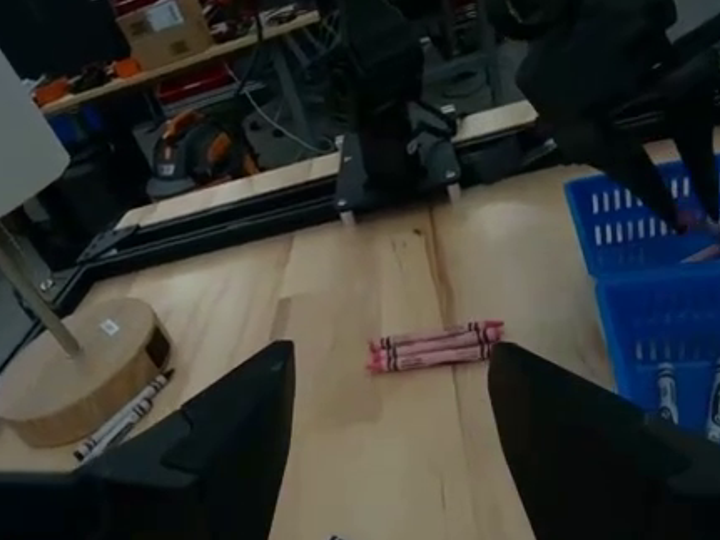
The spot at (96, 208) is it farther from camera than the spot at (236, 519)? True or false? True.
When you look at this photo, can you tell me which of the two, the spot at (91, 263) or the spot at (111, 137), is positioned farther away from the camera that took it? spot at (111, 137)
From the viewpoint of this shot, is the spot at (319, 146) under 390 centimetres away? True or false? True.
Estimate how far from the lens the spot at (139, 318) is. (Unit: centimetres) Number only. 45.3
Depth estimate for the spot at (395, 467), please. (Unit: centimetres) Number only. 30.1
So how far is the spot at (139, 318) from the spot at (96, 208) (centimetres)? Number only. 250.9
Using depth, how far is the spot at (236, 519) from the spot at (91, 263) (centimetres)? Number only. 62.5
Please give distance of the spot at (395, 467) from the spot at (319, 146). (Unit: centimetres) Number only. 266.3
